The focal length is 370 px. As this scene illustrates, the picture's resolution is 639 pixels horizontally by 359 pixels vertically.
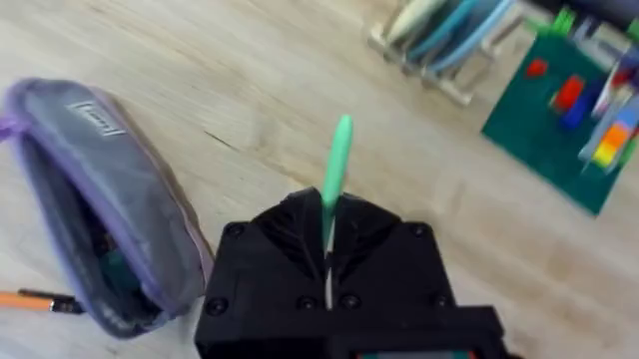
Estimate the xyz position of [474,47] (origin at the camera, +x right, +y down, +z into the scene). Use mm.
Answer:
(129, -109, 313)

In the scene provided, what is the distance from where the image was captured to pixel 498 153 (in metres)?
0.415

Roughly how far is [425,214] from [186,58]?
11.80 inches

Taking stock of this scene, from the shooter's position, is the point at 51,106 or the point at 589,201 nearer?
the point at 51,106

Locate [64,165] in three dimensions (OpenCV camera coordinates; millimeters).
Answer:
(-180, -7, 253)

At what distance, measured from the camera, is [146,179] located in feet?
0.922

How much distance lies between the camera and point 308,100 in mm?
390

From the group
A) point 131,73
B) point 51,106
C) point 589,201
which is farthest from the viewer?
point 589,201

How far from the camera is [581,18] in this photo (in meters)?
0.457

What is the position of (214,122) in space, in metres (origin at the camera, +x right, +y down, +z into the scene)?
(-0.111, -0.053, 0.371)

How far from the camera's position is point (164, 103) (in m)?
0.367

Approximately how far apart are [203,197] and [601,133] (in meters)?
0.391

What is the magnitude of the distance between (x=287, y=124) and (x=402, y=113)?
129mm

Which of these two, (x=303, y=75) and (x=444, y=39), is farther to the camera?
(x=303, y=75)

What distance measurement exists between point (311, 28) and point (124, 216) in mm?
273

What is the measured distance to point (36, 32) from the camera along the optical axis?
35.8cm

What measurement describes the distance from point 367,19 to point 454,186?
21.2 cm

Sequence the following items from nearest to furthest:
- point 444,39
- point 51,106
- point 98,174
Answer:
point 98,174 → point 51,106 → point 444,39

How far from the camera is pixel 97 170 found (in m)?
0.259

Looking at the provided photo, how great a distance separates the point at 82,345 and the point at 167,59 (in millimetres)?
280

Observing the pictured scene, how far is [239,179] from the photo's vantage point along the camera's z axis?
0.366 metres

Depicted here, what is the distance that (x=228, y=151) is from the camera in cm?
36.9

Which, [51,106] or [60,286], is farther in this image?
[60,286]
